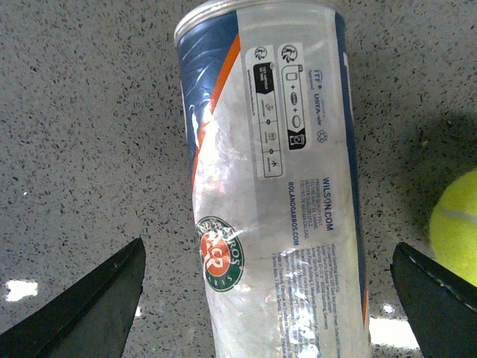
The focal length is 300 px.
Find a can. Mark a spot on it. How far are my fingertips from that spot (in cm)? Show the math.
Where the fingertips would meet: at (262, 249), depth ≈ 10.0 cm
Can: at (264, 63), depth ≈ 9.8 cm
Ahead = object depth - fingertip depth = 9.8 - 10.0 = -0.2 cm
Right of the fingertips ≈ 0.1 cm
Down from the fingertips ≈ -6.2 cm
Total distance = √(ahead² + right² + down²) = √((-0.2)² + 0.1² + (-6.2)²) = 6.2 cm
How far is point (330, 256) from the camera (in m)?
0.104
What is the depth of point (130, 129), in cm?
18.9
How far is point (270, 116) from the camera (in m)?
0.100
